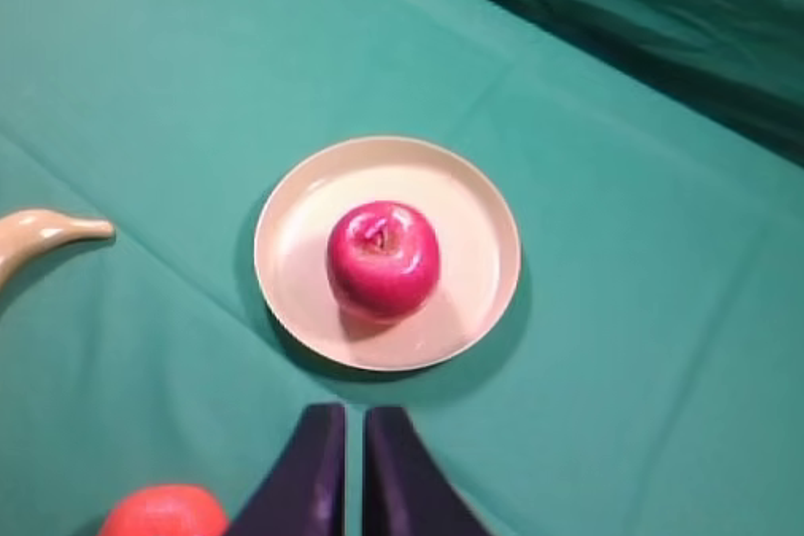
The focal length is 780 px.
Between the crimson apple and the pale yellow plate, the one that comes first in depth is the crimson apple.
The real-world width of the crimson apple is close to 3in.
